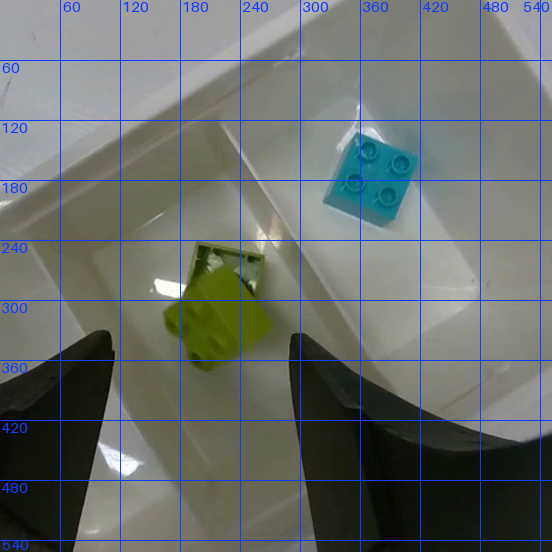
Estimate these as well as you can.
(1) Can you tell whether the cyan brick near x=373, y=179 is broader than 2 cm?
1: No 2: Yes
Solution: 2
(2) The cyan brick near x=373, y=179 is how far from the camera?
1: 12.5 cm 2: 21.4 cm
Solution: 2
